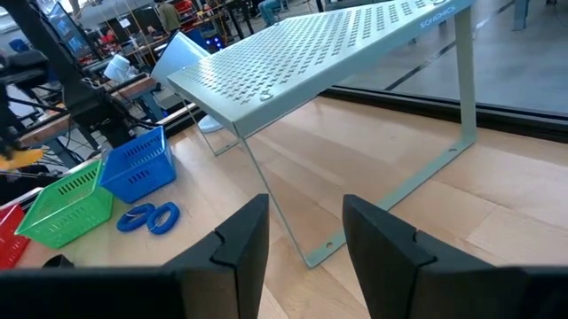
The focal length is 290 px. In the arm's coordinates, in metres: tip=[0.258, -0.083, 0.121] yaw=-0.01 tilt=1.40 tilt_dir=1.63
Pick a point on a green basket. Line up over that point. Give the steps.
Green basket: pixel (72, 208)
Spot straight below the gripper: below the picture
Offset right in the picture: about -0.371 m
Offset up in the picture: about 0.234 m
Picture right, in the arm's axes = (cos(yaw), sin(yaw)) = (cos(-0.01), sin(-0.01)) = (1.000, -0.010)
Picture up, in the arm's axes = (-sin(yaw), cos(yaw)) = (0.010, 1.000)
Move = offset right * picture right + offset up * picture up = -0.371 * (1.000, -0.010) + 0.234 * (0.010, 1.000) = (-0.369, 0.238) m
Goal = tip + move = (0.258, -0.083) + (-0.369, 0.238) = (-0.111, 0.155) m
Length of the move = sqrt((-0.369)^2 + 0.238^2) = 0.439 m
Lined up before moving (within 0.02 m)? 0.439 >= 0.02, so no
